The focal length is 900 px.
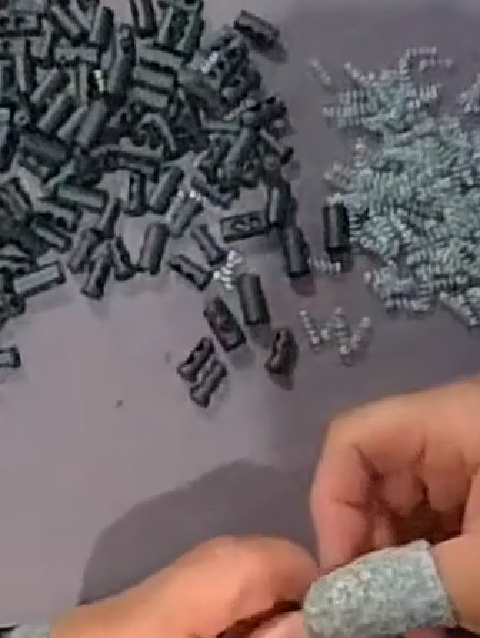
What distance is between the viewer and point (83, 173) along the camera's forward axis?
355 millimetres

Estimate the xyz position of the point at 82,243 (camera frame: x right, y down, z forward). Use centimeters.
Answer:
(-6.2, -3.0, 35.2)

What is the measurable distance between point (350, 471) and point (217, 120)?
163 mm

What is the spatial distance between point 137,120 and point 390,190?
0.105 meters

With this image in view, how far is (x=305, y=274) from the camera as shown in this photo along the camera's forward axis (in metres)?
0.349

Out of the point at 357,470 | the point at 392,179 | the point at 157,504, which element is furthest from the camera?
the point at 392,179

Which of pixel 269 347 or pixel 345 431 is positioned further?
pixel 269 347

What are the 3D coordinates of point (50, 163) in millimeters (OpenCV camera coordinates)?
(-76, -62, 357)

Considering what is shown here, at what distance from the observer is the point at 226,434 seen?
33.3 cm

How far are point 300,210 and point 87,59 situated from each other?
10.9 cm

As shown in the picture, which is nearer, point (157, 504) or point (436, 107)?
point (157, 504)

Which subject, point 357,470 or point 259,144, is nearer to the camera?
point 357,470

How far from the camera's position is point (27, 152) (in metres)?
0.357

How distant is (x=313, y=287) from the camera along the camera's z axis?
34.8 cm

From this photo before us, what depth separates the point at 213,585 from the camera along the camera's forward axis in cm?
25.1

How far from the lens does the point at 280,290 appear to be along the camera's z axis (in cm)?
34.9

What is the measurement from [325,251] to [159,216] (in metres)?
0.067

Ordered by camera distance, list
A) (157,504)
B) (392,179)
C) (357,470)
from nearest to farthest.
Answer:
1. (357,470)
2. (157,504)
3. (392,179)

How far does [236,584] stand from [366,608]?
0.122ft

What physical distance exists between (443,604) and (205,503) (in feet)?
0.347

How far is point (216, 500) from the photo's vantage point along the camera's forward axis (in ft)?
1.075

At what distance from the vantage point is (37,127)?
357 millimetres

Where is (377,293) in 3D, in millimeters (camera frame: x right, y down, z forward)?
(53, -10, 347)
